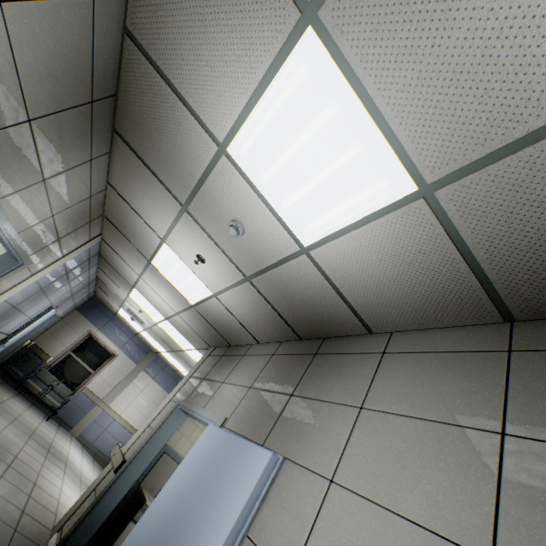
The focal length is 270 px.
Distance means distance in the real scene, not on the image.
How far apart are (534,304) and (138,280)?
19.0 feet

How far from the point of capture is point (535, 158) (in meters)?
1.13

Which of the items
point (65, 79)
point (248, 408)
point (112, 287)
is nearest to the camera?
point (65, 79)

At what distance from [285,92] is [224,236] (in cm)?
151

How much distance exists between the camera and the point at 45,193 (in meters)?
2.78

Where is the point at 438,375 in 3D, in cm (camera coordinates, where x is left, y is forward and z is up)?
(-103, 170, -64)

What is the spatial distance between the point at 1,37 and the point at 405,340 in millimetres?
3085

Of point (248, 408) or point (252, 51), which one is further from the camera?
point (248, 408)

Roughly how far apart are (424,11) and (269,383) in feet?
9.90

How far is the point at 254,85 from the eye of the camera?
160cm

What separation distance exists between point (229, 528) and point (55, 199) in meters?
3.43

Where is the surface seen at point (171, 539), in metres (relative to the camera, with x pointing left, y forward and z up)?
(0.71, 1.90, -1.85)

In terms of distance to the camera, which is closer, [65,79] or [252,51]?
[252,51]

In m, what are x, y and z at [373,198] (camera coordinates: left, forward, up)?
(-0.60, 1.63, 0.45)

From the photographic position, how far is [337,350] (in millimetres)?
2629

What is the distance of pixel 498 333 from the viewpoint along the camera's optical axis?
1.65m

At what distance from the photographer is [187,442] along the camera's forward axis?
4.80 m

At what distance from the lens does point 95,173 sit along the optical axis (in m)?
3.15

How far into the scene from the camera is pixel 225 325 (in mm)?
4359

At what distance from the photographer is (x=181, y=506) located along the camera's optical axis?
2127mm

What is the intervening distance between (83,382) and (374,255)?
35.5 ft

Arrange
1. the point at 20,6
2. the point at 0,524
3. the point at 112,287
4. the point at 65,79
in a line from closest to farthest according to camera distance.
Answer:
the point at 20,6 → the point at 65,79 → the point at 0,524 → the point at 112,287

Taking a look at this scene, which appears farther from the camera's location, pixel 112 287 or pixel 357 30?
pixel 112 287
